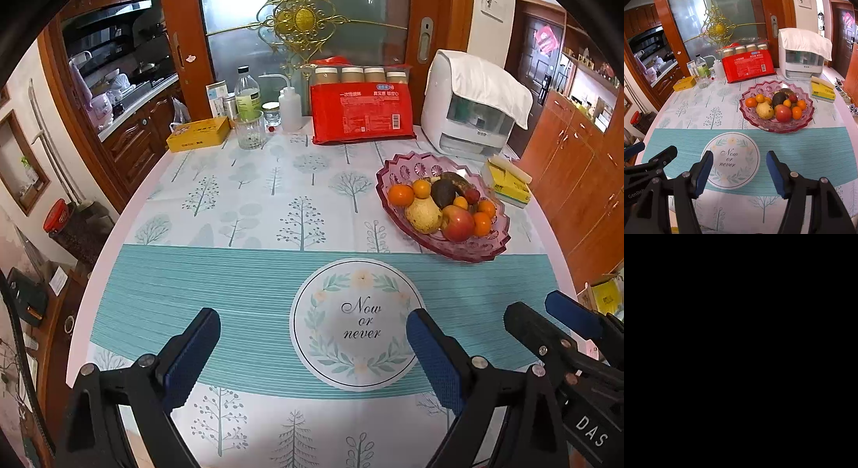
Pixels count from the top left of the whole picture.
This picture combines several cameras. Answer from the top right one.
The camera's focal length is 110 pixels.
The estimated distance from the red package at x=748, y=66 to the spot at x=687, y=37 is fifty-three centimetres.
Weighing the red package at x=748, y=66 against the spot at x=784, y=192 for camera distance, the nearer is the spot at x=784, y=192.
The nearer to the camera, of the spot at x=762, y=161 and the spot at x=698, y=81, is the spot at x=762, y=161.
